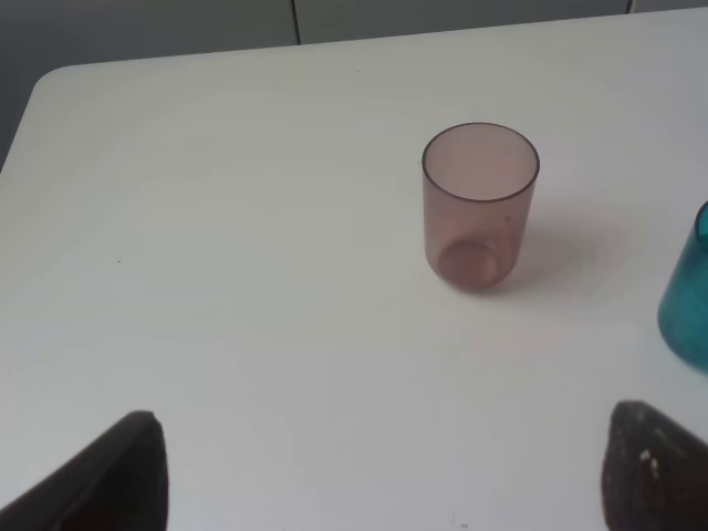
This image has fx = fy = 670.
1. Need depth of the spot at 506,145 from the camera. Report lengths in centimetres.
42.9 centimetres
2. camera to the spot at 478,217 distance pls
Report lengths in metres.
0.405 metres
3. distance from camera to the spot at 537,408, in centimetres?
40.8 centimetres
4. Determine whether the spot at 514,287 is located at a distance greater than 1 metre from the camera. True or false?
false
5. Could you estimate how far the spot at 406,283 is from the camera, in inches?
18.7 inches
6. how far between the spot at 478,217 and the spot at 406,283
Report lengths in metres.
0.090 metres
